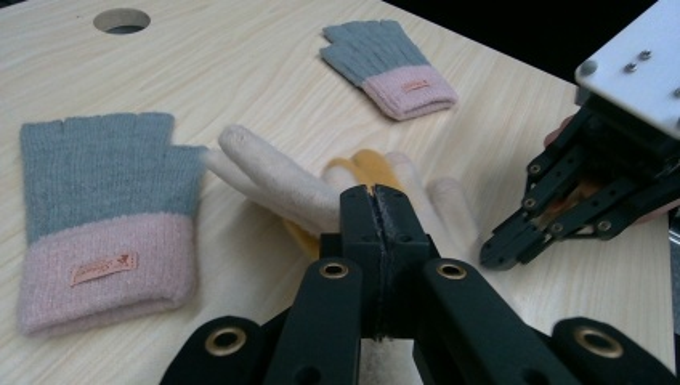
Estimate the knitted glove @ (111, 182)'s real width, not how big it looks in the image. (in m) About 0.090 metres
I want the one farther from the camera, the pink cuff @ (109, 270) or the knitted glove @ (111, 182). The knitted glove
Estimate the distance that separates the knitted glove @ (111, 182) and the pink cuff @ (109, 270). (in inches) About 2.7 inches
